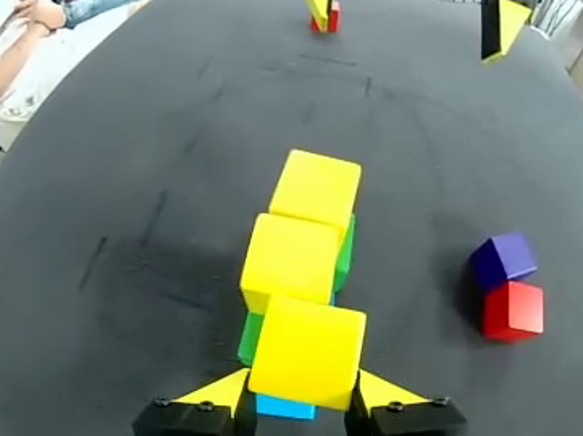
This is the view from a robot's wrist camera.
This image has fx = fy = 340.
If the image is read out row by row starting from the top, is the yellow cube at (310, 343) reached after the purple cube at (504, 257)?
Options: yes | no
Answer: yes
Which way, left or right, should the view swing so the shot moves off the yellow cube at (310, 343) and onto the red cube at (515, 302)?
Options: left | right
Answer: right
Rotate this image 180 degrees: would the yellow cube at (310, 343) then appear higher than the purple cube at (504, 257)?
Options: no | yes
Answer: yes
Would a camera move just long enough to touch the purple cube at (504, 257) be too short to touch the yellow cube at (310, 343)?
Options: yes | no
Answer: no
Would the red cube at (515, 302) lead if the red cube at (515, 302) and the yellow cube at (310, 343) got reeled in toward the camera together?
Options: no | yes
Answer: no
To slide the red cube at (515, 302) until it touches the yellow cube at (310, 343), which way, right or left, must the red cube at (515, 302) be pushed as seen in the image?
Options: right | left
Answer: left
